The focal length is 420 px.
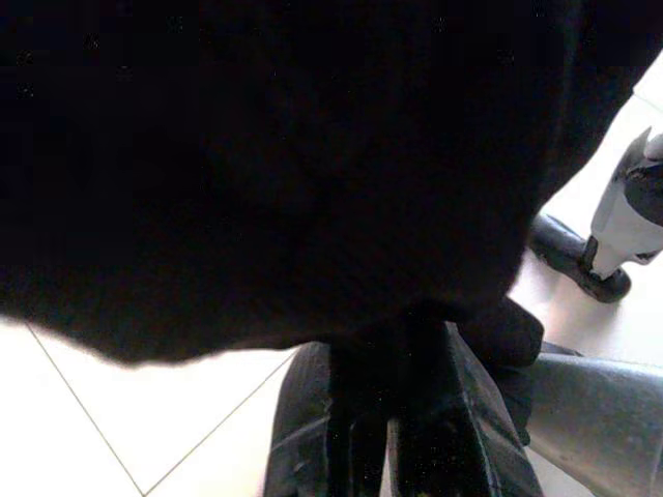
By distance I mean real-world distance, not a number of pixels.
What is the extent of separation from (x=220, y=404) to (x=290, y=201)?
679 mm

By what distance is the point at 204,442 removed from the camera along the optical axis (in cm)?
63.8

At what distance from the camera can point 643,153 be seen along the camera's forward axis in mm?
400

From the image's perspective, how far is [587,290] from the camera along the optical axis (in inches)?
28.90

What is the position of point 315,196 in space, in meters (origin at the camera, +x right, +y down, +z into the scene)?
(-0.002, -0.007, 0.056)

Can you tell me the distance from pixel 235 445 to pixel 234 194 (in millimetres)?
678

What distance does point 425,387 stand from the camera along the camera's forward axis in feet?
0.220

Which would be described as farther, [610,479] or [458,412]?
[610,479]

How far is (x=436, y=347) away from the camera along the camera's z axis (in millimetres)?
70

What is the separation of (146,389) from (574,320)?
2.351ft

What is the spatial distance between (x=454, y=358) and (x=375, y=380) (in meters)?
0.013

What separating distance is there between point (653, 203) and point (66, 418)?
0.819 m

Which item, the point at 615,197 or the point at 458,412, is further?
the point at 615,197

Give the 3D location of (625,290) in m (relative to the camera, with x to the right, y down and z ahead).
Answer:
(0.517, 0.073, 0.724)

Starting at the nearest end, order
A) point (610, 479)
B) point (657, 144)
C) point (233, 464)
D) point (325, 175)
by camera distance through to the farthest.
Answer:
point (325, 175)
point (610, 479)
point (657, 144)
point (233, 464)

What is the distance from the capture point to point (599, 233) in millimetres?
523

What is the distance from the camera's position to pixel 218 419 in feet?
2.140

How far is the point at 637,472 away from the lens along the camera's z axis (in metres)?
0.240

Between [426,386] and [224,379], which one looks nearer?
[426,386]

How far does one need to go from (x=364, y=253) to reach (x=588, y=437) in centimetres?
28.5

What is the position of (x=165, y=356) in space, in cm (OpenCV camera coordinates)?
(-2.4, 1.6, 6.0)

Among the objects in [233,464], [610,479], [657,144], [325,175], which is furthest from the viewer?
[233,464]

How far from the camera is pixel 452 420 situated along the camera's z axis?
6.1cm
